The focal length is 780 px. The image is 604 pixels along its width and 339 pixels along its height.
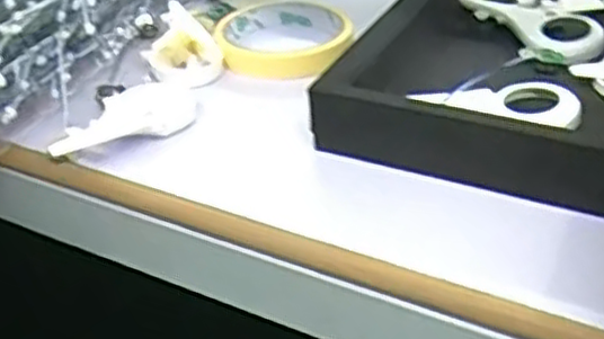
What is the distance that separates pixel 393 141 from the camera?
393mm

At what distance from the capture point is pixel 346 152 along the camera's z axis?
40.5 centimetres

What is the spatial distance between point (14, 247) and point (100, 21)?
52.2 cm

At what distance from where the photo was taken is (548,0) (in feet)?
1.676

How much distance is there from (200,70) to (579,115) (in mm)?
228

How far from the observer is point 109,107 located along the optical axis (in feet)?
1.434

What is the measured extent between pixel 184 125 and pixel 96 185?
0.059m

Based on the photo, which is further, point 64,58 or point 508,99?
point 64,58

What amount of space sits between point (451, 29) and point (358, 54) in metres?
0.091

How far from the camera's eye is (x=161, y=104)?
449 millimetres

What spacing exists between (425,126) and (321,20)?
0.191 m

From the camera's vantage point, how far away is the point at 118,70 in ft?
1.658

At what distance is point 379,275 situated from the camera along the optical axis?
338 mm

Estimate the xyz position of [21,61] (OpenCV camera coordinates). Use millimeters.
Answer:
(-153, -59, 428)

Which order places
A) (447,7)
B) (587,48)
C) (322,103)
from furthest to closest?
(447,7) → (587,48) → (322,103)

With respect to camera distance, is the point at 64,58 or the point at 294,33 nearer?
the point at 64,58

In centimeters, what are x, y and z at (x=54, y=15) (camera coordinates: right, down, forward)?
(-14.4, -9.0, 45.2)

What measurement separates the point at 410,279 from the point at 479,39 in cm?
21.4

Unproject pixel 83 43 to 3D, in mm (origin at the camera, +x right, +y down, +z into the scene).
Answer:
(-134, -77, 479)

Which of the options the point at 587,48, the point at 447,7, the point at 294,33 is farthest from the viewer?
the point at 294,33

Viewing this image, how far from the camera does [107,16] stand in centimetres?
50.9

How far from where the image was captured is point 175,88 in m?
0.454
